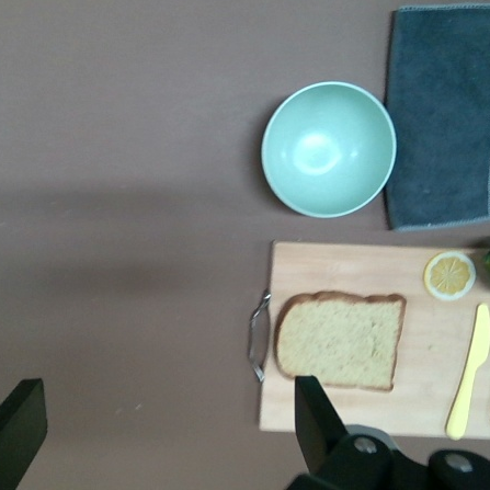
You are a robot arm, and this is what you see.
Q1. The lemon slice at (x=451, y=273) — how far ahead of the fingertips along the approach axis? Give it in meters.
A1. Something like 0.316 meters.

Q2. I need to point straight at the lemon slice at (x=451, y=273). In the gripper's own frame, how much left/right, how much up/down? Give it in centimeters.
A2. It's 30.4 centimeters to the right and 2.9 centimeters down in the gripper's frame.

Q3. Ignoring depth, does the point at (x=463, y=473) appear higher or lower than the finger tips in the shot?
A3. In the shot, the point at (x=463, y=473) appears lower than the finger tips.

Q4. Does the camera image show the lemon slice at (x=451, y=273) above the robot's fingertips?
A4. Yes.

